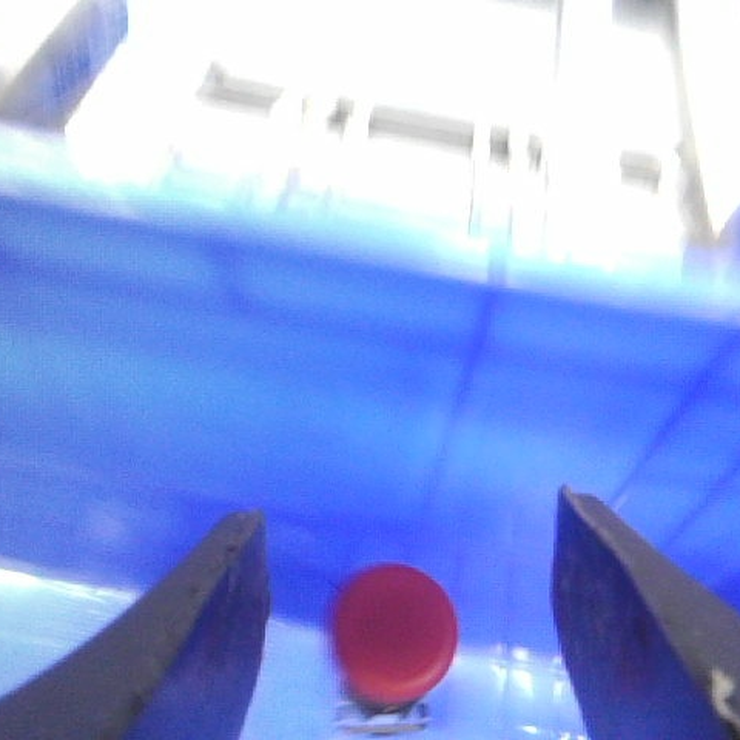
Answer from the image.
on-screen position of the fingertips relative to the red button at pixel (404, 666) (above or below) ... above
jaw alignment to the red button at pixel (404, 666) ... left 0 mm, down 109 mm
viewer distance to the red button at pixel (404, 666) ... 245 mm
